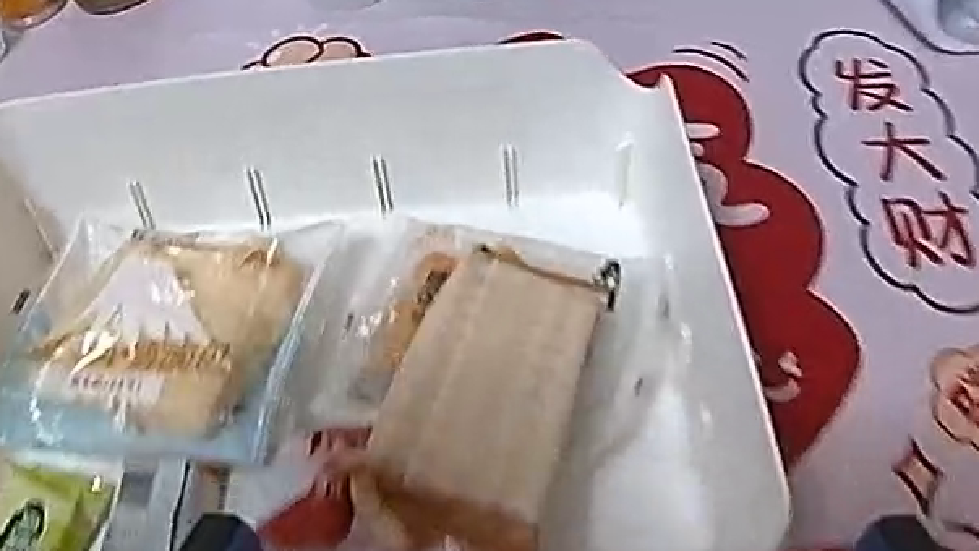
To nest the small green pack at column 36, row 529 onto the wafer pack at column 488, row 380, which horizontal direction must the small green pack at column 36, row 529 move as the camera sees it: left or right?
right

To move the wafer pack at column 488, row 380 onto the spot of the small green pack at column 36, row 529 by the shortest path, which way does it go in the image, right or left?
left

